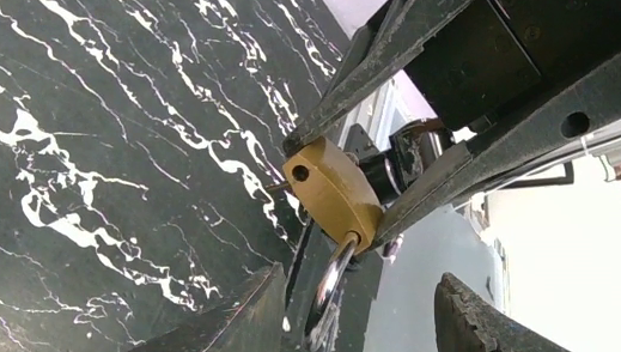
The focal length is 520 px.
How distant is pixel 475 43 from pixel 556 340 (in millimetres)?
2699

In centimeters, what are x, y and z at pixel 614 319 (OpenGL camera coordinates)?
(149.4, -69.9, -235.3)

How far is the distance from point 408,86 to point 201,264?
558mm

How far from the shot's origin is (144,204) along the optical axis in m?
0.388

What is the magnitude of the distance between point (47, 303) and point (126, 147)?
127 mm

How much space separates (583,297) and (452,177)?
279.8 cm

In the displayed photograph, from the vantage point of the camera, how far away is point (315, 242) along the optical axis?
54.1 centimetres

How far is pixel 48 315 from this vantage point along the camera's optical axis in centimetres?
30.7

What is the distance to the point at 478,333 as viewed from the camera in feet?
0.290

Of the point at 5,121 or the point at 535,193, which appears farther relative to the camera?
the point at 535,193

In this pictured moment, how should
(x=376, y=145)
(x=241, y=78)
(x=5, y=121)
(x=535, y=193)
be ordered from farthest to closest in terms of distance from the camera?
(x=535, y=193) → (x=376, y=145) → (x=241, y=78) → (x=5, y=121)

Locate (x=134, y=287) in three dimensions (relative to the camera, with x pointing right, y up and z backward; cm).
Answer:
(-11.8, -7.6, -35.7)

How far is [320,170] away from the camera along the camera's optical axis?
16.1 cm

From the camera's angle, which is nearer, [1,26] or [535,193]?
[1,26]

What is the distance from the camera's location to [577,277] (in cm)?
262.4

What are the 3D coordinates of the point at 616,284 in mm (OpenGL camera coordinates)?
(1572, -552, -2468)

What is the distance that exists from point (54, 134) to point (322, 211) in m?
0.256

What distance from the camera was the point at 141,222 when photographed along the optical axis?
0.381m

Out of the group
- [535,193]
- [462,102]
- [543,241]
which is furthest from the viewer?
[535,193]

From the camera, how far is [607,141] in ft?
2.574

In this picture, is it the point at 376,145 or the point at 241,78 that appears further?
the point at 376,145

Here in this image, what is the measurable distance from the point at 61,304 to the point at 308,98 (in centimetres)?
38.4

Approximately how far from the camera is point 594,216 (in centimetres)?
282.5
